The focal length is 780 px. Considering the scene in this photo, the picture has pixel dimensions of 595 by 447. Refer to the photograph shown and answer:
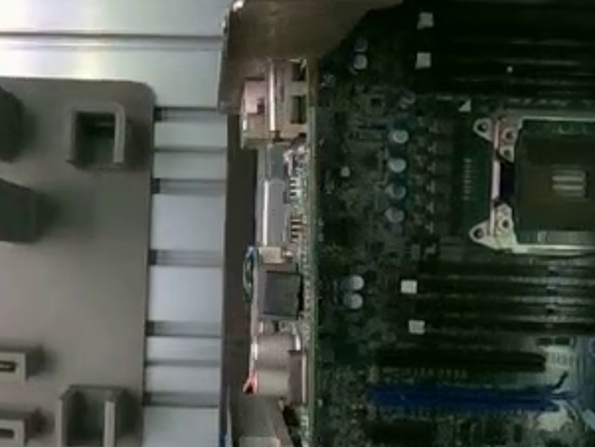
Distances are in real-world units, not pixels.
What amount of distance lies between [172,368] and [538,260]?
207mm

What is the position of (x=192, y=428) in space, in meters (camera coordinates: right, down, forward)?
(-0.059, 0.115, 0.429)

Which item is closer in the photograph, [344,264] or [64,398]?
[64,398]

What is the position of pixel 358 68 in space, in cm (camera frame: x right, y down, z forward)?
(3.1, -8.1, 42.0)

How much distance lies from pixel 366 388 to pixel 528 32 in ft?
0.677

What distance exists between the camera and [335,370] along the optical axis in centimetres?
41.7

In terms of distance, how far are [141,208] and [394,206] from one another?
0.451 ft

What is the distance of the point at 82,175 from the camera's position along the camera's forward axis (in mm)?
426

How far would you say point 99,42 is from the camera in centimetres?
43.4

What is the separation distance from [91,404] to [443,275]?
0.659 ft

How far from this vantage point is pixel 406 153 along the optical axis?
0.423 metres

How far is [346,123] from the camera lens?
42.1 cm

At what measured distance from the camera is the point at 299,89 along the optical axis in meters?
0.144

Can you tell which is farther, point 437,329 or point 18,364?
point 437,329

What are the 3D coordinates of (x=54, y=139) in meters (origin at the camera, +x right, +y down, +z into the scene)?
(-0.135, -0.047, 0.425)

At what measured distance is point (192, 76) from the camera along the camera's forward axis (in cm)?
43.6

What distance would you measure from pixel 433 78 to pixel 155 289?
0.189 meters

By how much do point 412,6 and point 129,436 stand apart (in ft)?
0.906

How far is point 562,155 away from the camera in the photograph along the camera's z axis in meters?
0.427

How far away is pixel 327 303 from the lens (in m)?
0.417

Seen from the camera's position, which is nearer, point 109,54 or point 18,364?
point 18,364
